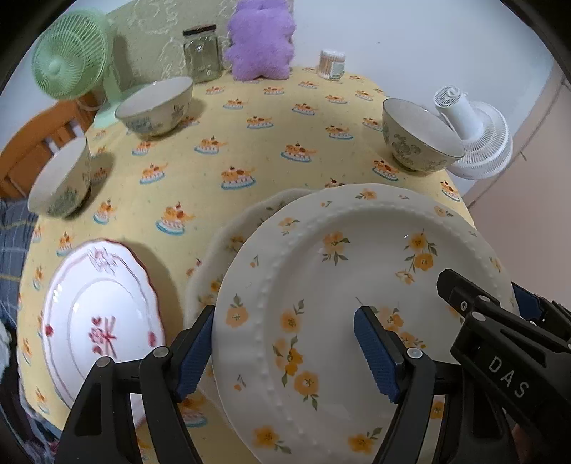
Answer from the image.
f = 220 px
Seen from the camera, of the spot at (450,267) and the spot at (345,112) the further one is the spot at (345,112).
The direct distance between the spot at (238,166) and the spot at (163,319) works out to 179 mm.
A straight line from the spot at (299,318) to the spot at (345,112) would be 339 mm long.
